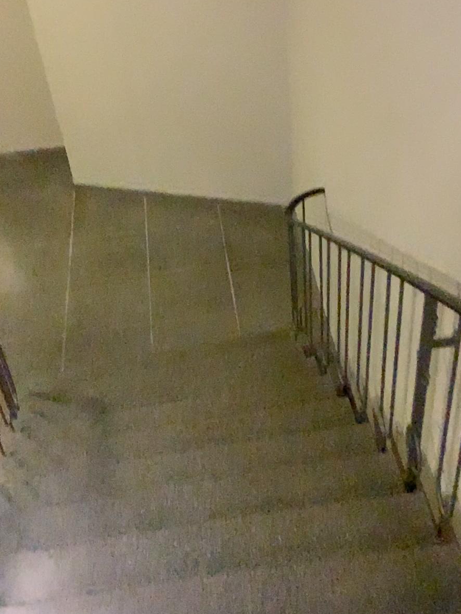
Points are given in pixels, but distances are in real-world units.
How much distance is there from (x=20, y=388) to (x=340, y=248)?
2030mm

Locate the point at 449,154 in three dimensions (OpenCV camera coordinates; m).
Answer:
(0.66, -0.46, 2.46)

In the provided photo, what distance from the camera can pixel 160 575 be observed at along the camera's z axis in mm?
2572

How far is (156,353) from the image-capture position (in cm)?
492

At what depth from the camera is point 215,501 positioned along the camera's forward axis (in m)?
3.02

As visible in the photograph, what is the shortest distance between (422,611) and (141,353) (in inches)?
116

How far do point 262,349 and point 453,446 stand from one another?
2.08 meters

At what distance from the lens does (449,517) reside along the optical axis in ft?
9.28

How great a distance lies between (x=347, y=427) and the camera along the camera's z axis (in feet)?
11.9

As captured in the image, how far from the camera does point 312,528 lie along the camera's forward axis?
9.00 feet

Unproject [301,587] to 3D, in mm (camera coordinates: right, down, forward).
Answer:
(205, 813, 2402)

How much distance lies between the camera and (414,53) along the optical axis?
268 centimetres

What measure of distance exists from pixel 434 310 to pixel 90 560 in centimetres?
139

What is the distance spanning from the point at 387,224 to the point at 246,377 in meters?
1.35

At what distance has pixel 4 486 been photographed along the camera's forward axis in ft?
11.2

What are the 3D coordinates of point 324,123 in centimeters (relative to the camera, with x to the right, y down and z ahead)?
(52, -100, 451)

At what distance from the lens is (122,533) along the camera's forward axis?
2891 mm
